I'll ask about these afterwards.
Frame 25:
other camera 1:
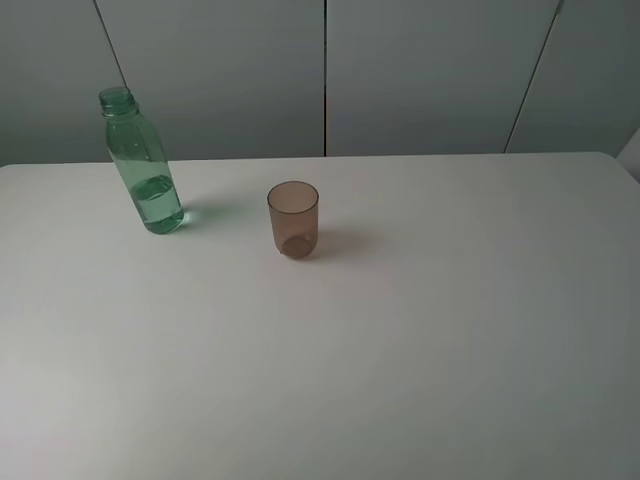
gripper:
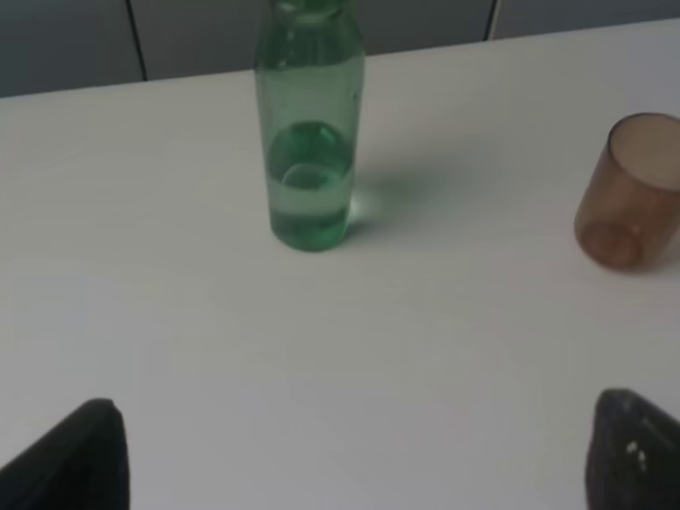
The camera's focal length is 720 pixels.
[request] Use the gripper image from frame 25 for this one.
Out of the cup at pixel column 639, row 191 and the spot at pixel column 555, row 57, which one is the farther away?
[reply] spot at pixel column 555, row 57
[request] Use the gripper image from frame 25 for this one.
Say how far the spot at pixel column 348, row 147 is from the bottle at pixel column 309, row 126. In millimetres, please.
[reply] 39
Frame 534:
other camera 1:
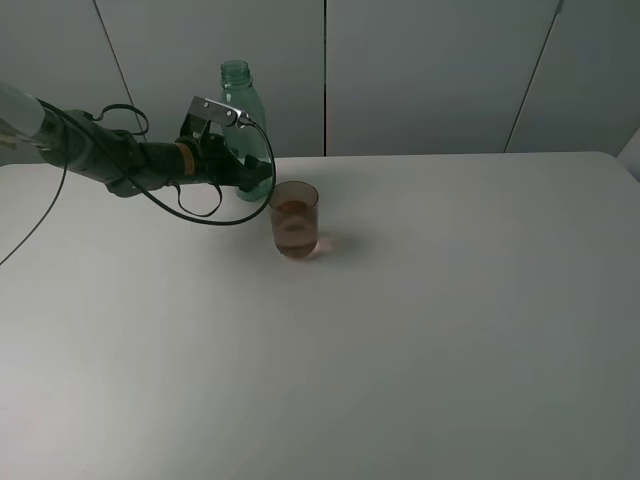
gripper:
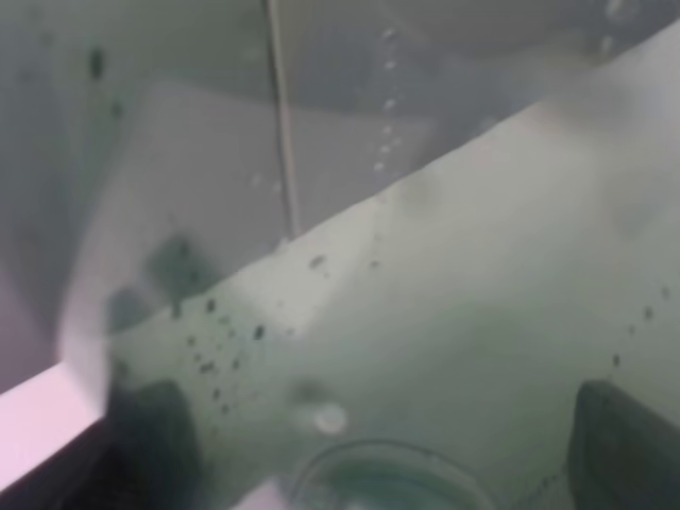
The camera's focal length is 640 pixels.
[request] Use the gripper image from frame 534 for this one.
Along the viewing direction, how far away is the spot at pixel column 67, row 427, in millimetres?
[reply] 175
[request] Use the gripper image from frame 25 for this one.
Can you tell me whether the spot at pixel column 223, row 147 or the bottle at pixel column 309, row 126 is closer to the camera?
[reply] bottle at pixel column 309, row 126
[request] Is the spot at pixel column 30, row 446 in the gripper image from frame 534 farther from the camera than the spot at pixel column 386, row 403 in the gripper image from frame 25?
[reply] no
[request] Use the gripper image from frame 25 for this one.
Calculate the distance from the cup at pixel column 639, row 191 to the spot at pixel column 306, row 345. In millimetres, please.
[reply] 232
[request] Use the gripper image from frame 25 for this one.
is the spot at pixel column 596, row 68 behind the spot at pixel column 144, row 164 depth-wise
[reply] yes
